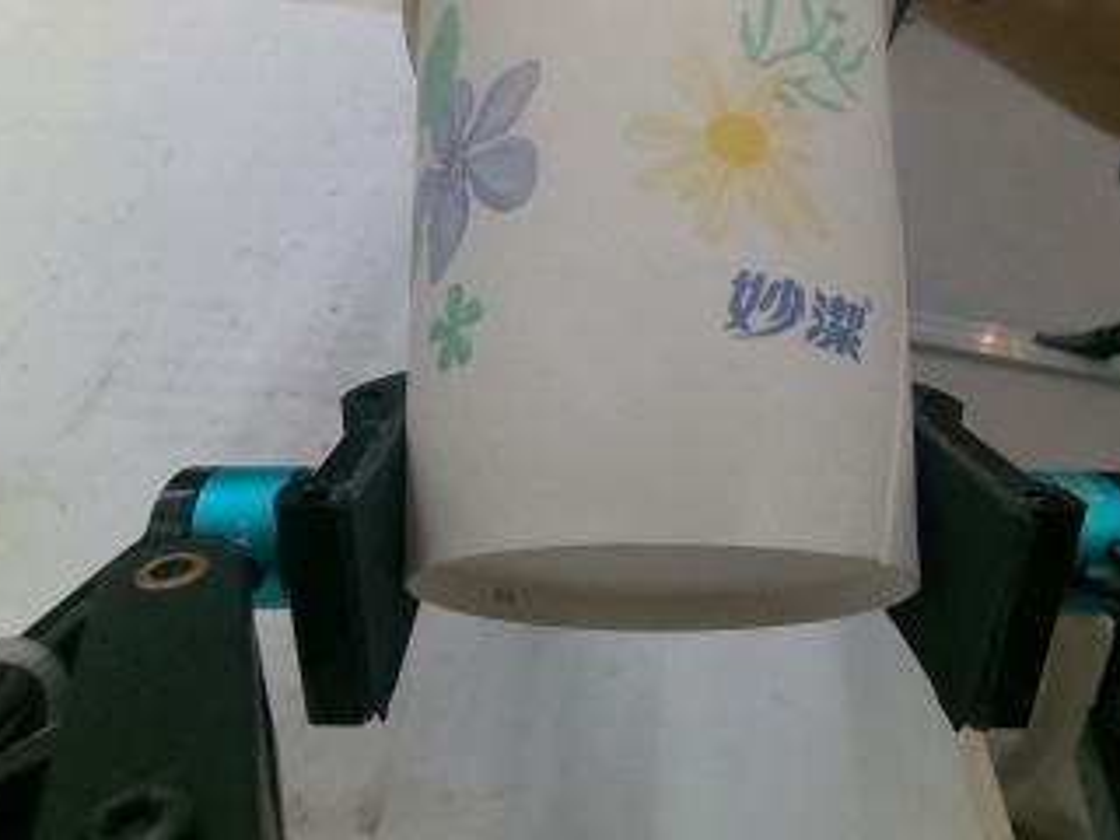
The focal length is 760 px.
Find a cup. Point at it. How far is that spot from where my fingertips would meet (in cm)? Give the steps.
Where the fingertips would meet: at (639, 469), depth ≈ 11.4 cm
Cup: at (656, 316), depth ≈ 6.0 cm
Ahead = object depth - fingertip depth = 6.0 - 11.4 = -5.4 cm
Right of the fingertips ≈ -0.3 cm
Down from the fingertips ≈ -1.6 cm
Straight-line distance = √(ahead² + right² + down²) = √((-5.4)² + (-0.3)² + (-1.6)²) = 5.6 cm
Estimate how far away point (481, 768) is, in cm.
17.7
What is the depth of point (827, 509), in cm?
6.1
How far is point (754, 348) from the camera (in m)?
0.06
